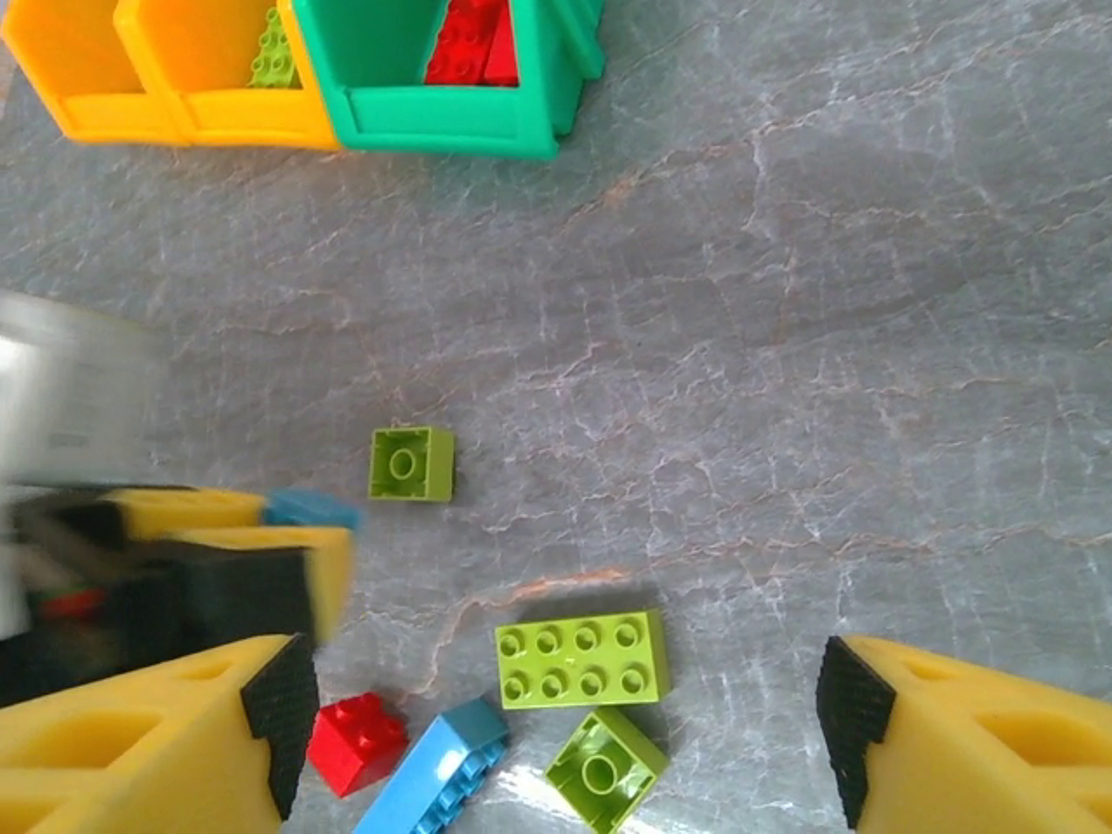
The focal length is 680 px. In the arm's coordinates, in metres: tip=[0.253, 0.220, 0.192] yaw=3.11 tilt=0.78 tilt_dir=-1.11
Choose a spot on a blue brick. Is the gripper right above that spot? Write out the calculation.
Blue brick: at (445, 768)
Where the gripper would land: (767, 598)
Offset right in the picture ≈ -0.117 m
Offset up in the picture ≈ -0.064 m
Picture right, in the arm's axes = (cos(yaw), sin(yaw)) = (cos(3.11), sin(3.11)) = (-1.000, 0.032)
Picture up, in the arm's axes = (-sin(yaw), cos(yaw)) = (-0.032, -1.000)
Move = offset right × picture right + offset up × picture up = -0.117 × (-1.000, 0.032) + (-0.064) × (-0.032, -1.000) = (0.119, 0.060) m
Goal = tip + move = (0.253, 0.220) + (0.119, 0.060) = (0.372, 0.280) m
Distance to move = √(0.119² + 0.060²) = 0.133 m
Lined up (within 0.02 m)? 0.133 ≥ 0.02, so no
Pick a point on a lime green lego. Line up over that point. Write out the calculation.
Lime green lego: at (584, 661)
Where the gripper would land: (767, 598)
Offset right in the picture ≈ -0.065 m
Offset up in the picture ≈ -0.023 m
Picture right, in the arm's axes = (cos(yaw), sin(yaw)) = (cos(3.11), sin(3.11)) = (-1.000, 0.032)
Picture up, in the arm's axes = (-sin(yaw), cos(yaw)) = (-0.032, -1.000)
Move = offset right × picture right + offset up × picture up = -0.065 × (-1.000, 0.032) + (-0.023) × (-0.032, -1.000) = (0.066, 0.021) m
Goal = tip + move = (0.253, 0.220) + (0.066, 0.021) = (0.319, 0.241) m
Distance to move = √(0.066² + 0.021²) = 0.069 m
Lined up to begin with (within 0.02 m)? 0.069 ≥ 0.02, so no
